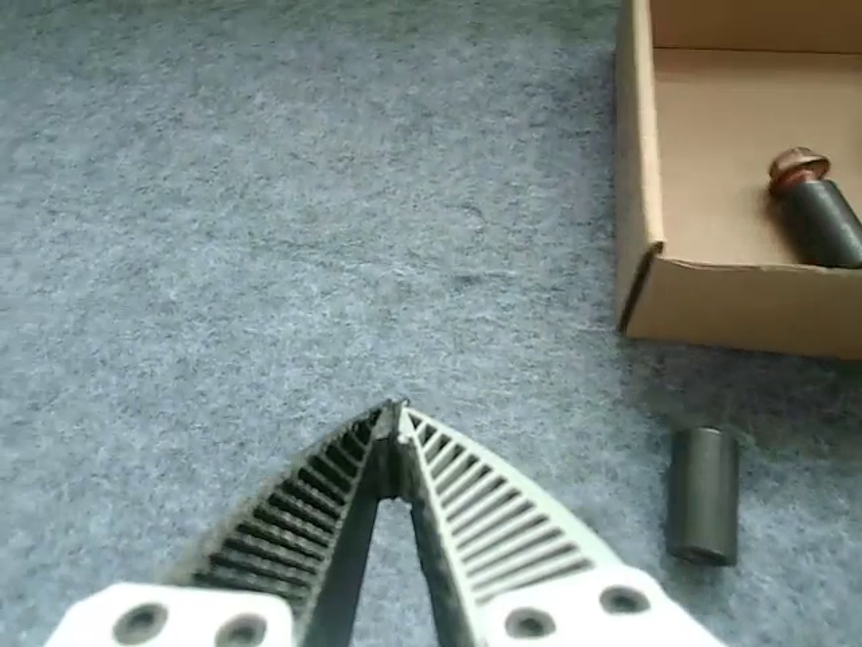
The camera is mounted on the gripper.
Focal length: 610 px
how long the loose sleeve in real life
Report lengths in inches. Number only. 1.5
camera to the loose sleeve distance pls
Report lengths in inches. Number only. 6.6
